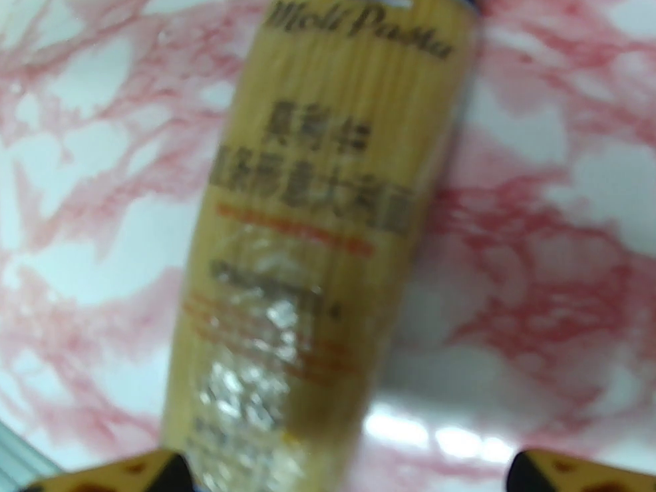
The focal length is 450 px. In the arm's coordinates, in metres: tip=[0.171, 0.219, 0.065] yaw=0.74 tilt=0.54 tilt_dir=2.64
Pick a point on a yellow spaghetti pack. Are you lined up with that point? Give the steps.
Yellow spaghetti pack: pixel (350, 86)
Where the gripper would land: (391, 405)
Gap right in the image ≈ -0.008 m
Gap up in the image ≈ 0.104 m
Image right, in the arm's axes = (cos(yaw), sin(yaw)) = (cos(0.74), sin(0.74)) = (0.738, 0.674)
Image up, in the arm's axes = (-sin(yaw), cos(yaw)) = (-0.674, 0.738)
Move = gap right * image right + gap up * image up = -0.008 * (0.738, 0.674) + 0.104 * (-0.674, 0.738) = (-0.076, 0.071) m
Goal = tip + move = (0.171, 0.219) + (-0.076, 0.071) = (0.095, 0.290) m
Length of the move = sqrt((-0.076)^2 + 0.071^2) = 0.104 m
Lined up (within 0.02 m)? 0.104 >= 0.02, so no
